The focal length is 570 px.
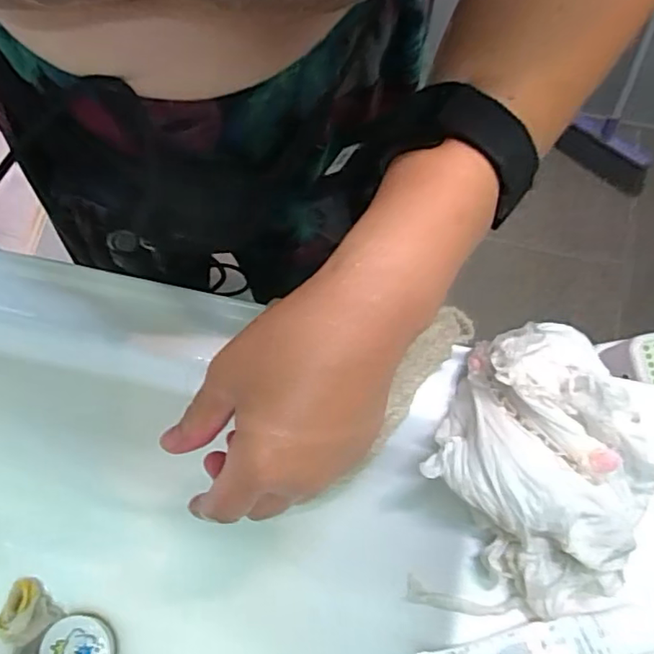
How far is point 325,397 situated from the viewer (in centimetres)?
23.4

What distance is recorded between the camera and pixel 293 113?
1.225 ft

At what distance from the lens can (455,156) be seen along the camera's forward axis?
252mm

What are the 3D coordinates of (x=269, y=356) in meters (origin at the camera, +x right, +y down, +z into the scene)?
(-0.025, 0.014, 0.237)

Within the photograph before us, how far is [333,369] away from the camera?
23.4 cm

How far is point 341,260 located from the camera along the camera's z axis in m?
0.237

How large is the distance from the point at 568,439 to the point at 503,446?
35 mm

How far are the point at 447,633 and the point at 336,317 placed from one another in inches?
9.84

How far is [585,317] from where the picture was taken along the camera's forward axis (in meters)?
1.448

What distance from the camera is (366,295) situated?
0.774 ft

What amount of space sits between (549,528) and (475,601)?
0.075 metres

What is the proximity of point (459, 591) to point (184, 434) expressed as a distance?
21.9 cm

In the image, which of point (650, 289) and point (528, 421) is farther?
point (650, 289)

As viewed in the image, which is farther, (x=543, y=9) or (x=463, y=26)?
(x=463, y=26)

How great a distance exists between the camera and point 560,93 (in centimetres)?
27.2

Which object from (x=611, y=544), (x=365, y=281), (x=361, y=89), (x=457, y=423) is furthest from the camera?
(x=361, y=89)

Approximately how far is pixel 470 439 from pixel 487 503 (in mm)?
42

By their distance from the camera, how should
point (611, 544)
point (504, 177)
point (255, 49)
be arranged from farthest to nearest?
point (611, 544), point (255, 49), point (504, 177)

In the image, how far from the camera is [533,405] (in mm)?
349

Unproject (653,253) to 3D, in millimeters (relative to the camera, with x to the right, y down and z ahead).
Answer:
(739, -153, 1470)

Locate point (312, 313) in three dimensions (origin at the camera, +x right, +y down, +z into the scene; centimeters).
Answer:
(-0.7, -0.4, 23.6)

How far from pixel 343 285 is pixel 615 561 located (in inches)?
9.63

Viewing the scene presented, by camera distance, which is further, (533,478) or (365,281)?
(533,478)
